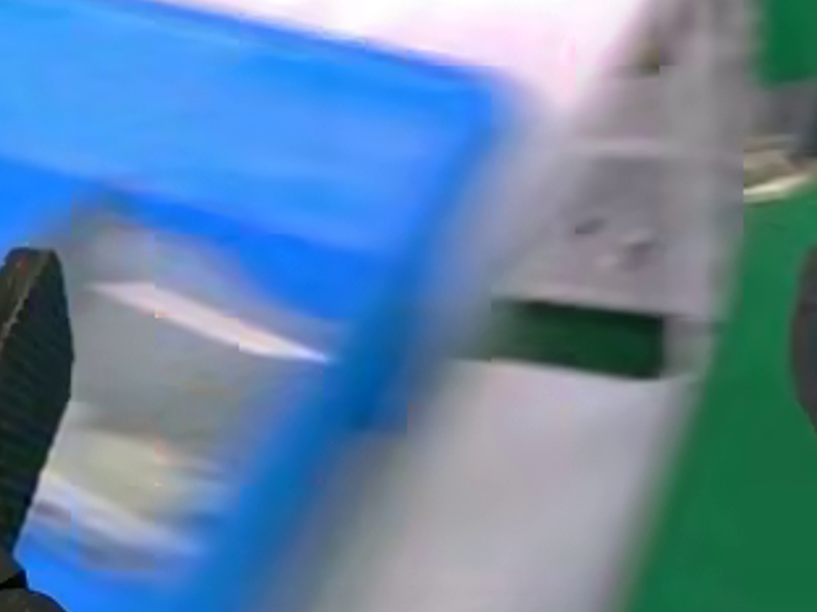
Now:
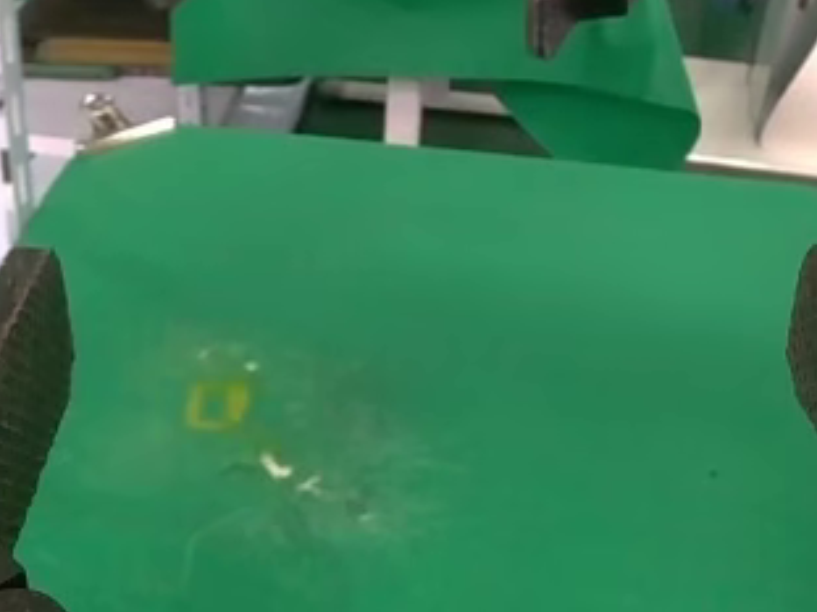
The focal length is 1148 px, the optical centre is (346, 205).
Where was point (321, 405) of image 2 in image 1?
out of view
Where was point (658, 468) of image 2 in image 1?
out of view
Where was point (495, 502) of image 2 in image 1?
out of view
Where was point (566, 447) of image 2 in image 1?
out of view
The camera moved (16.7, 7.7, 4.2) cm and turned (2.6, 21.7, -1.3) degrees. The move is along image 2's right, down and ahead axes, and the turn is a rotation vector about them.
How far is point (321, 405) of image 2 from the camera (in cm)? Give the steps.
Same point in image 1: out of view, so can't triangulate
Depth ≈ 58.2 cm
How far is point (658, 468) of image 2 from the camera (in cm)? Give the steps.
Same point in image 1: out of view, so can't triangulate
Depth ≈ 55.7 cm
